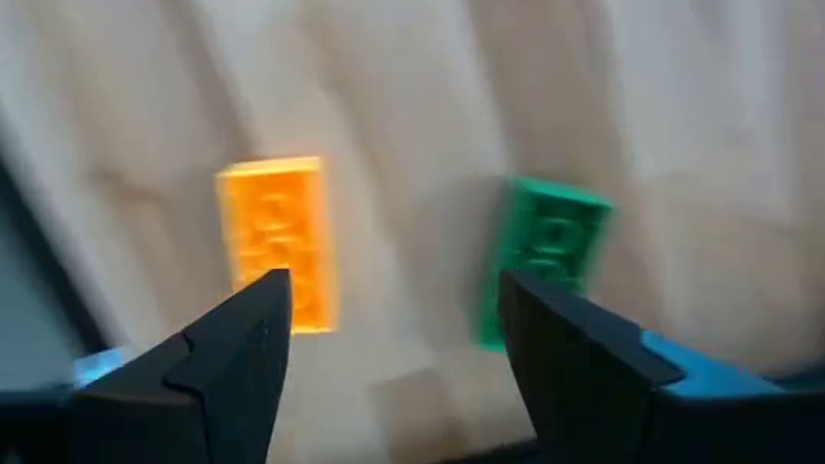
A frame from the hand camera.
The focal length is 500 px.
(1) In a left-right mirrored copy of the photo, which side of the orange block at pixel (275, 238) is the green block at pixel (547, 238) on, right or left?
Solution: left
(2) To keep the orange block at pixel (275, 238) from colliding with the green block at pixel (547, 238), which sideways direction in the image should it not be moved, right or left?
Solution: right
